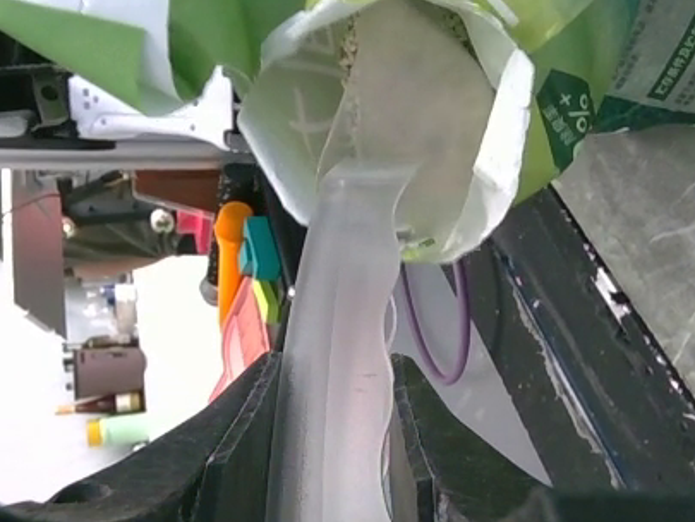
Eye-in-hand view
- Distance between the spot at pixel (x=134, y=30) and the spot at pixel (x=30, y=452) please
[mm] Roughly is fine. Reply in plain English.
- They're about 2958mm apart.
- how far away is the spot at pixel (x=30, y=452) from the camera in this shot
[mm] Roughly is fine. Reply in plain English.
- Somewhere near 2728mm.
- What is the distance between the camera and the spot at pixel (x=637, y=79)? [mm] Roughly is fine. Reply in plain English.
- That's 233mm.
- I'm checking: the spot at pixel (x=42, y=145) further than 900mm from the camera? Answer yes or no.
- no
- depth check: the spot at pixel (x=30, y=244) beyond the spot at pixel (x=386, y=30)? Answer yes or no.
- yes
